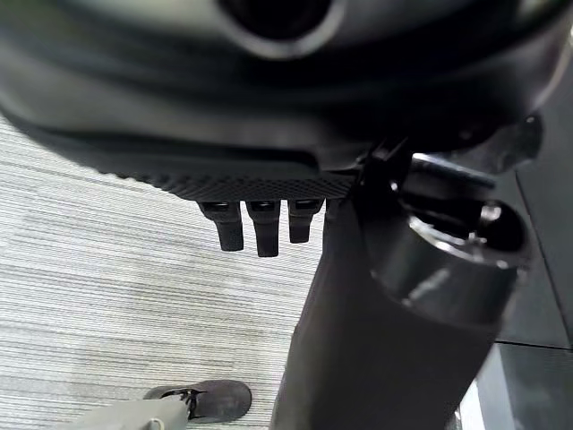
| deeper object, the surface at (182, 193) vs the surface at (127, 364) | The surface at (127, 364). |
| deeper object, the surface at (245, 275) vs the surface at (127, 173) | The surface at (245, 275). |
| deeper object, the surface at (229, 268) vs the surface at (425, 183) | The surface at (229, 268). |
